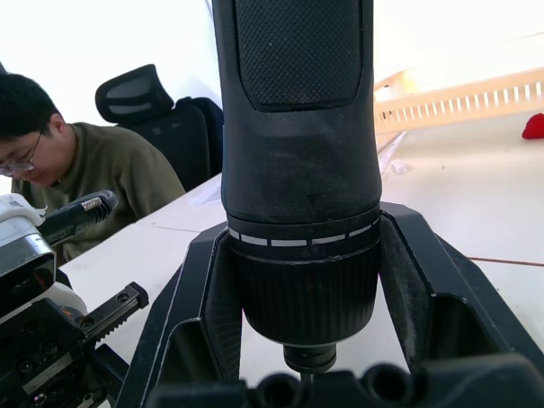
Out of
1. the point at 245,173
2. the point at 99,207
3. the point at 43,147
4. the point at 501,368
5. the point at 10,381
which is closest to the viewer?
the point at 501,368

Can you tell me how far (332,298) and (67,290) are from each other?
14.6 cm

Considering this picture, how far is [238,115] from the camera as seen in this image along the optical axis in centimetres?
7.1

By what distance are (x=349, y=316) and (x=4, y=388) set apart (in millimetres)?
125

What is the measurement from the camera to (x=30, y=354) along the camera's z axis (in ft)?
0.425

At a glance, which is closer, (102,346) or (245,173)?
(245,173)

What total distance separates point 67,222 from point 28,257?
1.46 inches

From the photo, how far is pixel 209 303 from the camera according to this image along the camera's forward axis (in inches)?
2.51

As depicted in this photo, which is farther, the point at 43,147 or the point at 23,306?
the point at 43,147

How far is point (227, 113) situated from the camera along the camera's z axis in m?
0.073

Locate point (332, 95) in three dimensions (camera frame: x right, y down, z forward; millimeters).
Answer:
(12, -21, 68)

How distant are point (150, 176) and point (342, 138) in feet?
2.970

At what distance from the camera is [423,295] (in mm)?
62

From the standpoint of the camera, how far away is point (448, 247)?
2.76 inches

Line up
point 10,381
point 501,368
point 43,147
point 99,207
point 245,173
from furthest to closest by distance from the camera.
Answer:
point 43,147
point 99,207
point 10,381
point 245,173
point 501,368

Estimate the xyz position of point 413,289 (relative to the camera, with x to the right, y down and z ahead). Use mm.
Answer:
(27, 16, 66)

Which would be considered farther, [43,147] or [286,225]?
[43,147]

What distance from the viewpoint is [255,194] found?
0.241 feet

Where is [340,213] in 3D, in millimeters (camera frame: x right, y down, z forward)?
(14, 2, 74)

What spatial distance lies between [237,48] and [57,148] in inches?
36.52

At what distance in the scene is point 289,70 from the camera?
0.066 meters

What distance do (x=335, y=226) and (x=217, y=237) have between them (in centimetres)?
2.7

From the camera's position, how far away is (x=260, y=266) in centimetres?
7.8
